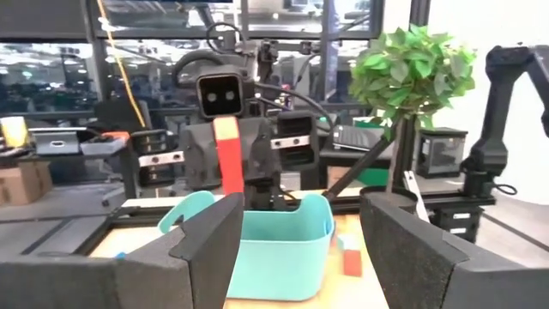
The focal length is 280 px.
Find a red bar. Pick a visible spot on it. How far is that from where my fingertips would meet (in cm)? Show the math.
Where the fingertips would meet: at (302, 205), depth ≈ 11.0 cm
Red bar: at (228, 159), depth ≈ 20.1 cm
Ahead = object depth − fingertip depth = 20.1 − 11.0 = 9.1 cm
Right of the fingertips ≈ -4.5 cm
Down from the fingertips ≈ -1.7 cm
Total distance = √(ahead² + right² + down²) = √(9.1² + (-4.5)² + (-1.7)²) = 10.3 cm
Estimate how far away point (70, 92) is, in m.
3.15
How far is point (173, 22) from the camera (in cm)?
318.6
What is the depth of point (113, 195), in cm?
298.8
